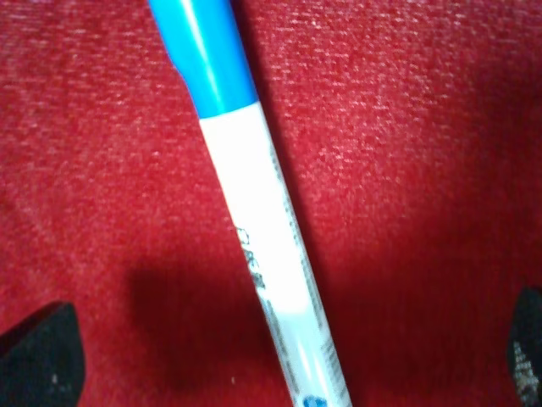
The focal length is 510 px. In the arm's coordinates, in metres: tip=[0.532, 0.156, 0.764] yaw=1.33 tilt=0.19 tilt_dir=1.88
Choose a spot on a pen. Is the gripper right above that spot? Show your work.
Pen: at (198, 30)
Where the gripper would land: (289, 331)
Offset right in the image ≈ -0.018 m
Offset up in the image ≈ 0.069 m
Image right, in the arm's axes = (cos(yaw), sin(yaw)) = (cos(1.33), sin(1.33)) = (0.238, 0.971)
Image up, in the arm's axes = (-sin(yaw), cos(yaw)) = (-0.971, 0.238)
Move = offset right · image right + offset up · image up = -0.018 · (0.238, 0.971) + 0.069 · (-0.971, 0.238) = (-0.071, -0.001) m
New position = tip + move = (0.532, 0.156) + (-0.071, -0.001) = (0.461, 0.155) m
Length of the move = √((-0.071)² + (-0.001)²) = 0.071 m
Lined up (within 0.02 m)? 0.071 ≥ 0.02, so no
